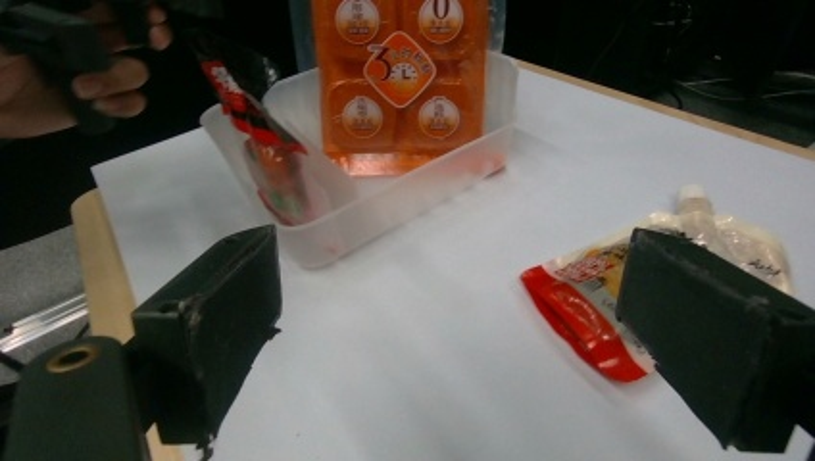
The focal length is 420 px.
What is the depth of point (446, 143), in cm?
37.9
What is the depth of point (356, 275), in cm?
30.8
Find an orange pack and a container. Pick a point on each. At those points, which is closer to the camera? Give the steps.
Orange pack: at (400, 48), depth ≈ 34.6 cm
Container: at (375, 202), depth ≈ 30.2 cm
Compare the depths: 30.2 < 34.6
Closer: container
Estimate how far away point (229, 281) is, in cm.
7.1
